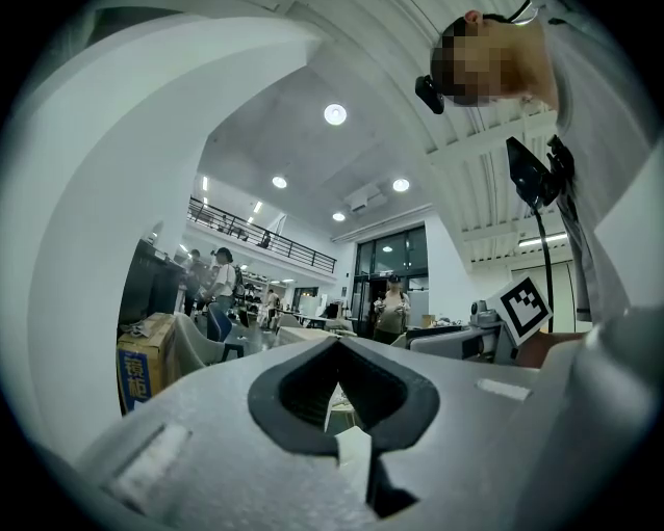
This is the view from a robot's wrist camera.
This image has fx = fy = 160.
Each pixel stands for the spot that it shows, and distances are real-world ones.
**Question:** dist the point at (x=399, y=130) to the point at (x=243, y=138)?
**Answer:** 4993 millimeters.

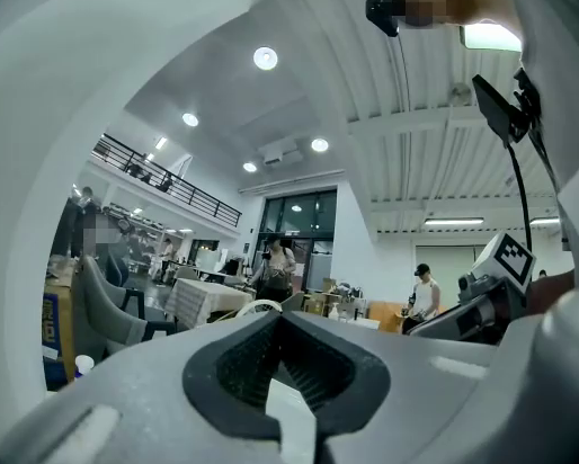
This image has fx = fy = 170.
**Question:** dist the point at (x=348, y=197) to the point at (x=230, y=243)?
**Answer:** 4979 millimeters.

